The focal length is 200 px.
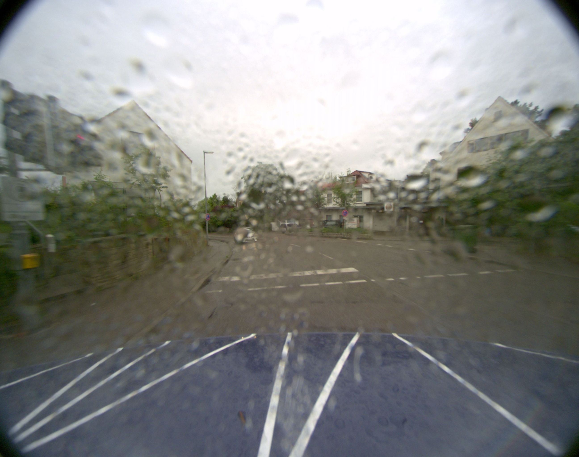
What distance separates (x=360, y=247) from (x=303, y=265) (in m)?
6.42

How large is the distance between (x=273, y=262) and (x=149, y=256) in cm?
480

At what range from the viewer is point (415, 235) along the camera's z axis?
24.3 m

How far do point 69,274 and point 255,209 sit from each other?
3769 centimetres

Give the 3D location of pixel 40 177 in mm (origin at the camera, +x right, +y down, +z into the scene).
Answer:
(-3274, -699, 2663)

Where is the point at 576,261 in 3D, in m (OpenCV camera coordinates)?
(8.36, 0.89, 5.94)

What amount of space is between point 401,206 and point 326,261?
780 inches

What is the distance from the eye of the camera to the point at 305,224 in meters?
38.0

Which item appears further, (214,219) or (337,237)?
(214,219)

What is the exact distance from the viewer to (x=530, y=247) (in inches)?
277

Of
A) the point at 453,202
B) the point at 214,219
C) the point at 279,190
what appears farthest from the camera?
the point at 214,219

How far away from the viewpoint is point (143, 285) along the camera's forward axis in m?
5.85

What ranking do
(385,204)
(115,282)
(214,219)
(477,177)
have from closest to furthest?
(115,282), (477,177), (385,204), (214,219)

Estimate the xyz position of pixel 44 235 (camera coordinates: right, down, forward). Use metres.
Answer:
(-7.60, 0.14, 6.27)

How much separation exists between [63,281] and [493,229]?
2578 centimetres

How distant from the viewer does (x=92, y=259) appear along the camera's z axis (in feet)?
15.3

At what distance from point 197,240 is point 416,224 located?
78.0ft

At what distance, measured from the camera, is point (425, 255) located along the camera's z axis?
10031 millimetres

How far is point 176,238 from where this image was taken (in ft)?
31.5

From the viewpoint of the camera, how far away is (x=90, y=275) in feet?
15.3

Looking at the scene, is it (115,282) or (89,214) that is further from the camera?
(89,214)

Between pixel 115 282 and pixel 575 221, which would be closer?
pixel 115 282

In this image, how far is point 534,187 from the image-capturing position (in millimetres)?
15791
